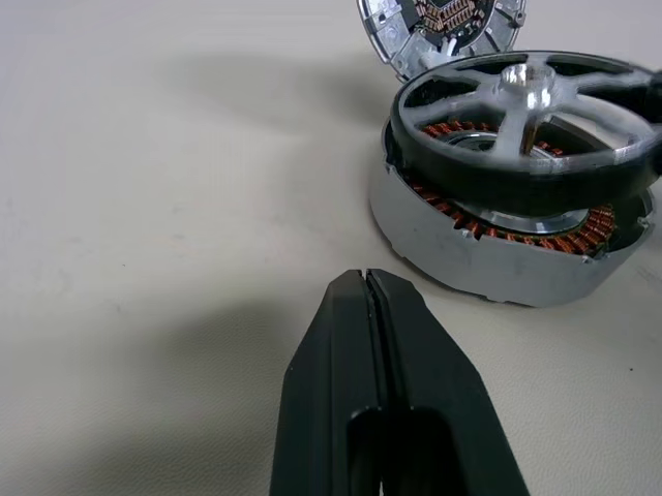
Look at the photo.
point (391, 366) distance from the spoked rotor near (527, 124) (cm)	10
d(the motor housing near (487, 259), point (577, 181)) (cm)	3
camera depth of the spoked rotor near (527, 124) (cm)	12
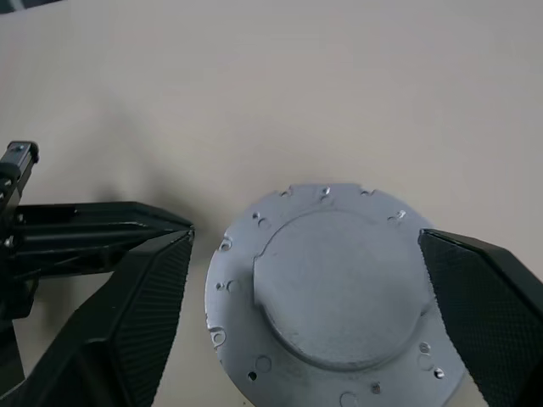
point (390, 211) distance from the silver-grey lid near (335, 301) (cm)	4
d(point (422, 331), point (139, 205)) (cm)	13
camera depth of the silver-grey lid near (335, 301) (cm)	11
